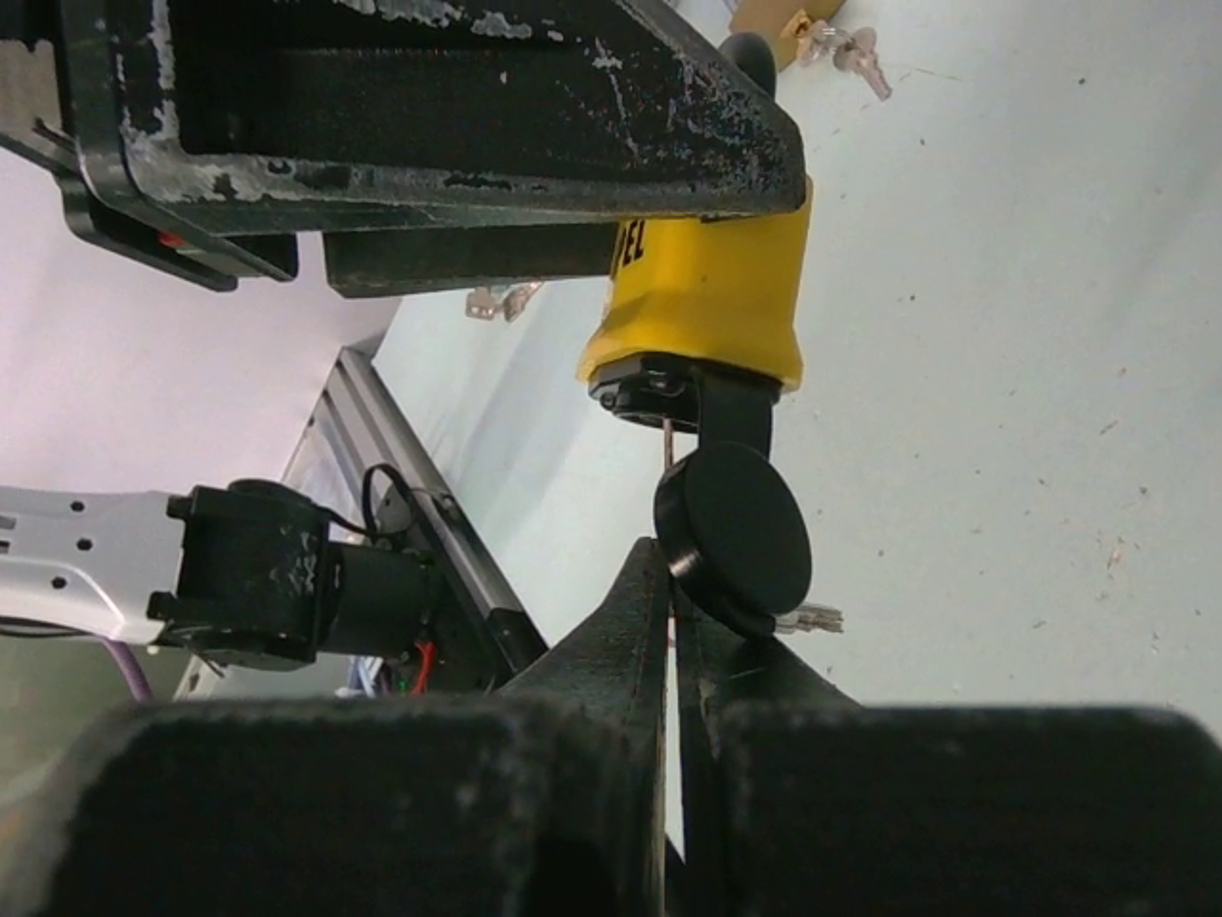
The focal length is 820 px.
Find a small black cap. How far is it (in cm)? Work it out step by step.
Location: (728, 524)
Opposite edges: (685, 456), (780, 613)
Apparent size = √((780 - 685)² + (613 - 456)²) = 184 px
True size ≈ 2.2 cm
Depth = focal length × true size / apparent size = 820 × 2.2 / 184 = 9.8 cm
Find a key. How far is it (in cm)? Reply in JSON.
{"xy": [858, 52], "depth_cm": 35.3}
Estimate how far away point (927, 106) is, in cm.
32.2
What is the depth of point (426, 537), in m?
0.503
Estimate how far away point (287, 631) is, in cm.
40.4
